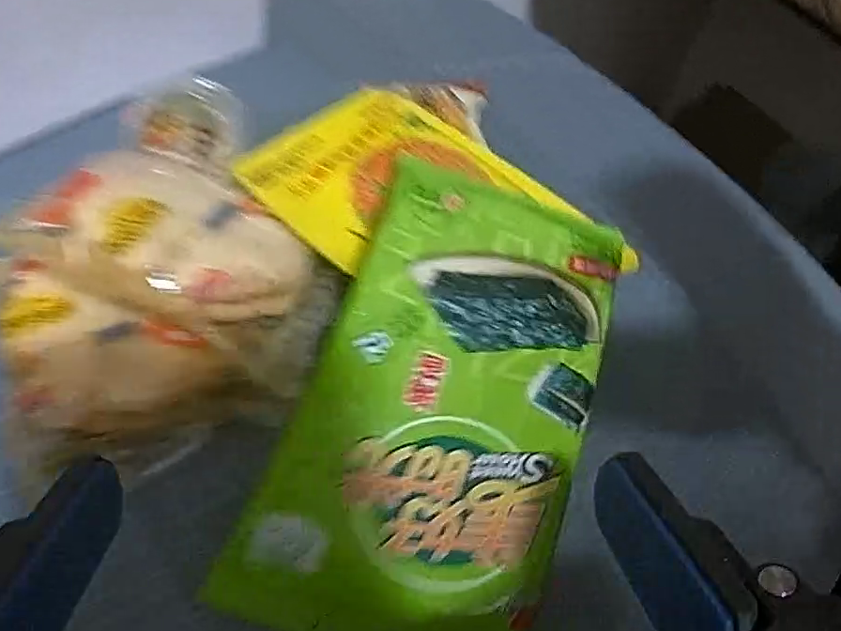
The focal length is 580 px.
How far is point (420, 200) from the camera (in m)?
0.17
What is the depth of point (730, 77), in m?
0.99
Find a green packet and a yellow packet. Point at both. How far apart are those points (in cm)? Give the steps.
Green packet: pixel (396, 536), depth ≈ 12.3 cm
Yellow packet: pixel (323, 176), depth ≈ 19.1 cm
Gap in the image plane ≈ 9.6 cm
Depth gap = 19.1 - 12.3 = 6.8 cm
Total distance = √(gap in the image plane² + depth gap²) = √(9.6² + 6.8²) = 11.8 cm
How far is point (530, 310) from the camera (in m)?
0.15
